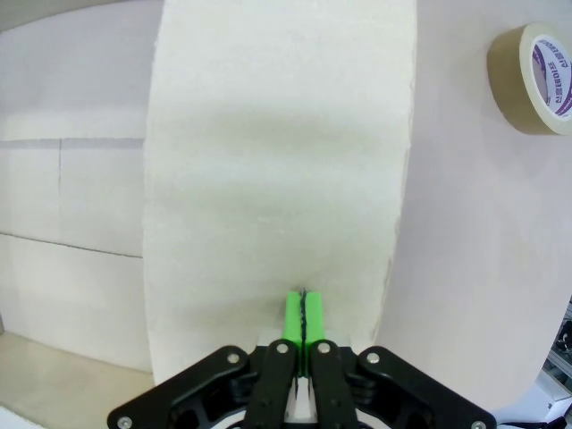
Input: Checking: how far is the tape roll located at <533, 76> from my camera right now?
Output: 19.1 centimetres.
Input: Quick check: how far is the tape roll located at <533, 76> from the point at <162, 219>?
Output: 29.9 centimetres.
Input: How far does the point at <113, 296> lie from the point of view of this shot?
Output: 25.6 centimetres.
